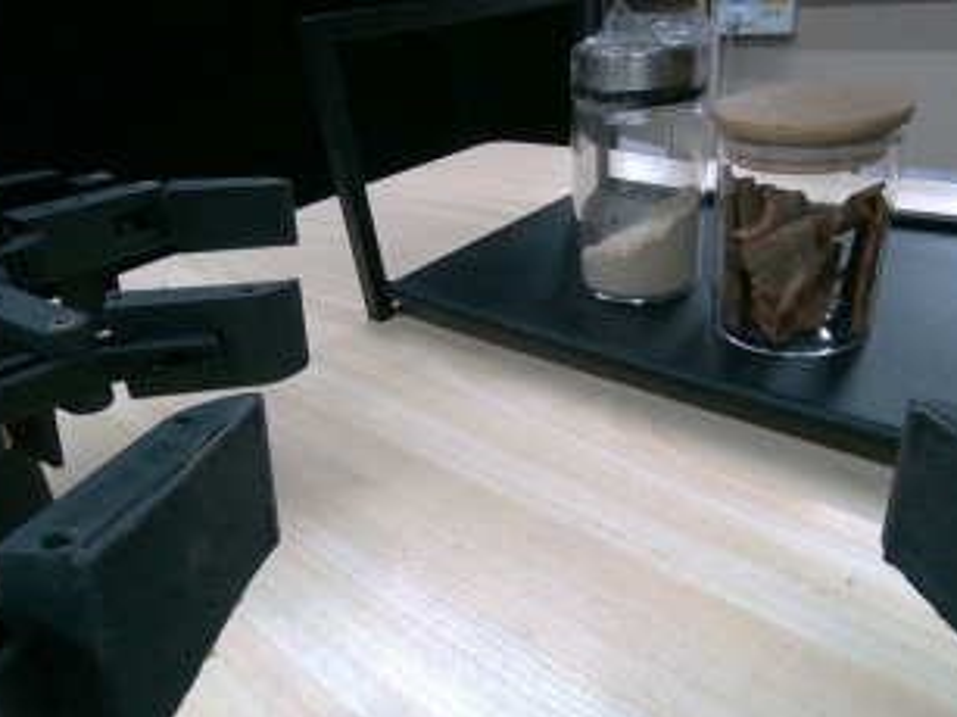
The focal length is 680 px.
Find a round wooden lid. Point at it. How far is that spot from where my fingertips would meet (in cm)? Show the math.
Where the fingertips would meet: pixel (567, 414), depth ≈ 11.2 cm
Round wooden lid: pixel (808, 116), depth ≈ 22.5 cm
Forward = object depth − fingertip depth = 22.5 − 11.2 = 11.3 cm
Right of the fingertips ≈ 9.0 cm
Down from the fingertips ≈ -9.2 cm
Total distance = √(forward² + right² + down²) = √(11.3² + 9.0² + (-9.2)²) = 17.1 cm
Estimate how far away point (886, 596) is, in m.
0.176
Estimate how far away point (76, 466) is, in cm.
26.1
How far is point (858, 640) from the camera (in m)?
0.166
